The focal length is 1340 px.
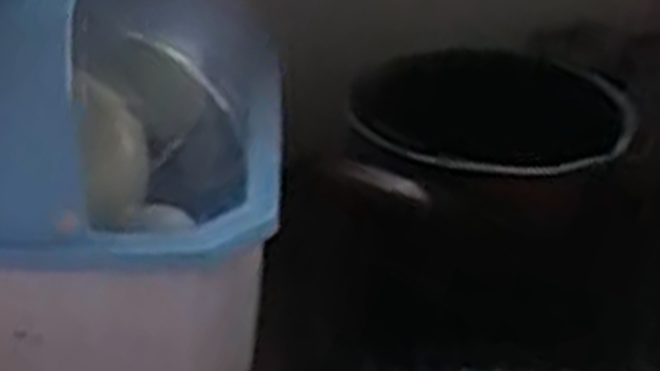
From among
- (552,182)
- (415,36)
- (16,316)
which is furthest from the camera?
(415,36)

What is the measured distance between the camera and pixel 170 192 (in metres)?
0.87

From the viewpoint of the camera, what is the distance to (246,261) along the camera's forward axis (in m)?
0.86

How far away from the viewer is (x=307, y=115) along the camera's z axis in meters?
0.93

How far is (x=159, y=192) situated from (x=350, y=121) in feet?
0.49

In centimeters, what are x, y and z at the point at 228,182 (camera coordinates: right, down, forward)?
(-6.5, -0.2, 84.8)

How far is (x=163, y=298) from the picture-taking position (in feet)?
2.75

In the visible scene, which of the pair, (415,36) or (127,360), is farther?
(415,36)

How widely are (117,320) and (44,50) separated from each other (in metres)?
0.17

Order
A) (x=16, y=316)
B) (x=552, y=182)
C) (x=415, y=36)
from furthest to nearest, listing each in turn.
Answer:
(x=415, y=36)
(x=552, y=182)
(x=16, y=316)

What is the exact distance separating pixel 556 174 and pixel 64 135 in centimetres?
33.4

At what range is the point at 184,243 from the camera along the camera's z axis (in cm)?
84.4

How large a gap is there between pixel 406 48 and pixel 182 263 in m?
0.29

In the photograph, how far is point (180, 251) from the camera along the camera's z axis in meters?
0.85

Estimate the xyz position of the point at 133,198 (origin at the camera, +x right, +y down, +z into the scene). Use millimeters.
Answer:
(-130, 9, 880)

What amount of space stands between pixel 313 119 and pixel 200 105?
0.11 meters

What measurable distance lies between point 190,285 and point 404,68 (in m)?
0.27

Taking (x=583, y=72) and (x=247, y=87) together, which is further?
(x=583, y=72)

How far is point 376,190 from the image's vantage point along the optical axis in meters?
0.87

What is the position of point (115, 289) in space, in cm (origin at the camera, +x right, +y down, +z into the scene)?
(-13.3, 6.5, 82.7)

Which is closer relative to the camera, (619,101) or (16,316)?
(16,316)

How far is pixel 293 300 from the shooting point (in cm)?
95.2

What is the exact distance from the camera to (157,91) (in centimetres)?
85.3
